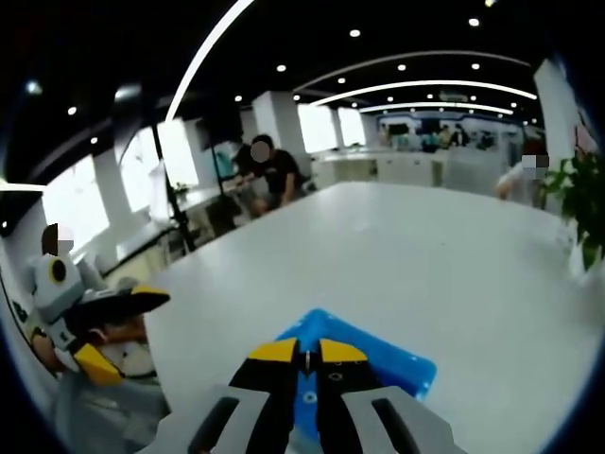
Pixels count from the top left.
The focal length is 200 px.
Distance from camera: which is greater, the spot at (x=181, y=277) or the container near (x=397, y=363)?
The spot at (x=181, y=277)

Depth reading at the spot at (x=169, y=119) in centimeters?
261 cm

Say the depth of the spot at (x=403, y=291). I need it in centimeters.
31 cm

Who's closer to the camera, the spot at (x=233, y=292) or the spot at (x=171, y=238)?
The spot at (x=233, y=292)

